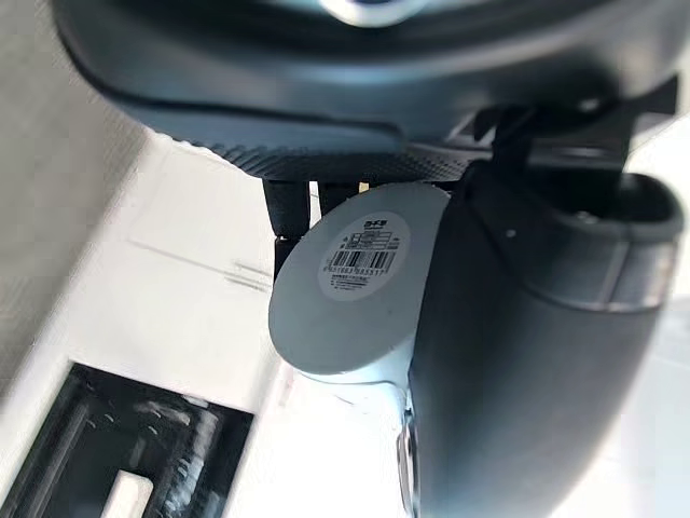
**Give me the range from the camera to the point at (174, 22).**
approx. 39 millimetres

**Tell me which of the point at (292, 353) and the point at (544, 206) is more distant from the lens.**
the point at (292, 353)

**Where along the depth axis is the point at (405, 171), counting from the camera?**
approx. 94 millimetres

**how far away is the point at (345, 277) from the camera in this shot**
approx. 90 millimetres

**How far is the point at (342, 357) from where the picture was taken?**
approx. 77 millimetres

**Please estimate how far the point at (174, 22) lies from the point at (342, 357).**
approx. 66 millimetres

